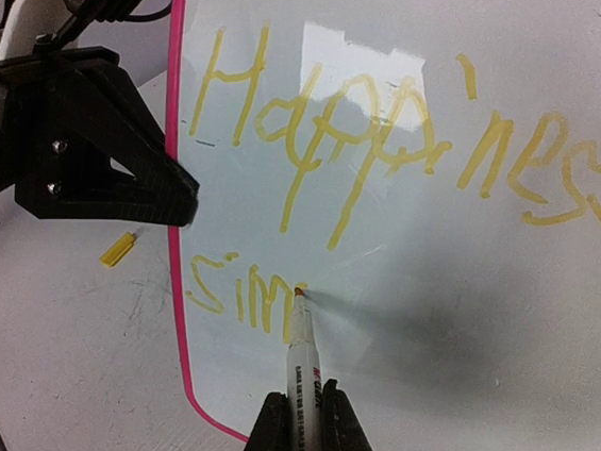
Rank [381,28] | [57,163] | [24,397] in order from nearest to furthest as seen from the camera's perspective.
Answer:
[381,28] < [57,163] < [24,397]

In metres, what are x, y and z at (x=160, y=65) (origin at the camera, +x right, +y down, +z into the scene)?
(-0.253, -0.288, 0.585)

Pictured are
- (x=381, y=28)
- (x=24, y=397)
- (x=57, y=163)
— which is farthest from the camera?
(x=24, y=397)

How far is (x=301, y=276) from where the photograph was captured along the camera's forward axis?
14.3 cm

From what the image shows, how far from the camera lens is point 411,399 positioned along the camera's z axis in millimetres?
142

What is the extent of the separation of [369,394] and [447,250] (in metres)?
0.077

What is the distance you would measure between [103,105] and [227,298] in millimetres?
99

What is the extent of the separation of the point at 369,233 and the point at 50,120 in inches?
5.12

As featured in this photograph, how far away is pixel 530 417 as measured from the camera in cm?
12.2

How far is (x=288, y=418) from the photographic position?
81mm

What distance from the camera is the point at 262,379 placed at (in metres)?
0.173

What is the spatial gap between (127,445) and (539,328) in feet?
0.913

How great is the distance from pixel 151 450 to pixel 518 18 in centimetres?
31.9

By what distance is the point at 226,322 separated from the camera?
0.168m

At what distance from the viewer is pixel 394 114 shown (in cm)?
10.9

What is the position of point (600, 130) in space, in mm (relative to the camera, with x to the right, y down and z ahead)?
(92, -29, 84)

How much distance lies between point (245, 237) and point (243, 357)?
0.066m

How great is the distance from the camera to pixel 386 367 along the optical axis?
0.142 metres

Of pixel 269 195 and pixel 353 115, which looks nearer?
pixel 353 115

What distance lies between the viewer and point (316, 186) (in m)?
0.128

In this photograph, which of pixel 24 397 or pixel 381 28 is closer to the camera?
pixel 381 28

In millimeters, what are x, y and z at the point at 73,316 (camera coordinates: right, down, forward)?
(-214, 86, 294)
